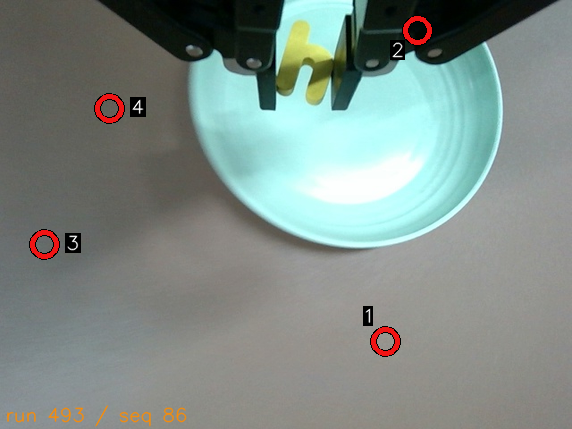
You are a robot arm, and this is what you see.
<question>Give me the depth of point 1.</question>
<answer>8.7 inches</answer>
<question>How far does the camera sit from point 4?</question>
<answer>8.9 inches</answer>
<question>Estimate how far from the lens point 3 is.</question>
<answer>8.3 inches</answer>
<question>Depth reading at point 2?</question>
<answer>4.2 inches</answer>
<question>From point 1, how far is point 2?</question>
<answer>7.2 inches</answer>
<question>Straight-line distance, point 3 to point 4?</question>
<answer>3.7 inches</answer>
